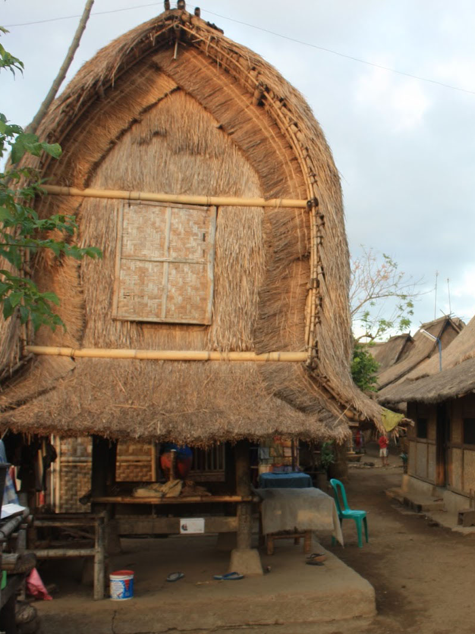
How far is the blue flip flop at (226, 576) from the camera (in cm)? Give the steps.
Endpoints: (213, 577), (244, 576)
True size ≈ 31.1 cm
Apparent size = √((244 − 213)² + (577 − 576)²) = 31 px
Focal length ≈ 650 px
Depth = focal length × true size ÷ apparent size = 650 × 31.1 ÷ 31 = 652.1 cm
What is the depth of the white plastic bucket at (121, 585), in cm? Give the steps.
Endpoints: (121, 570), (121, 600)
True size ≈ 28.2 cm
Apparent size = 600 − 570 = 30 px
Depth = focal length × true size ÷ apparent size = 650 × 28.2 ÷ 30 = 611.0 cm
